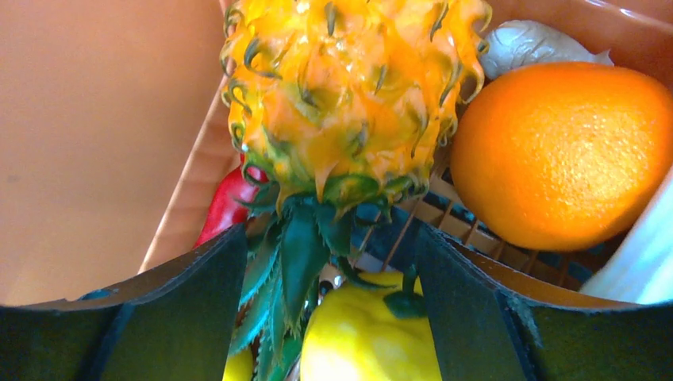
estimated 3D distance, the surface at (445, 32) to the surface at (268, 282) - 0.116 m.
far object the surface at (328, 48) vs the surface at (494, 103) - The surface at (494, 103).
depth of the surface at (63, 148) - 0.120 m.
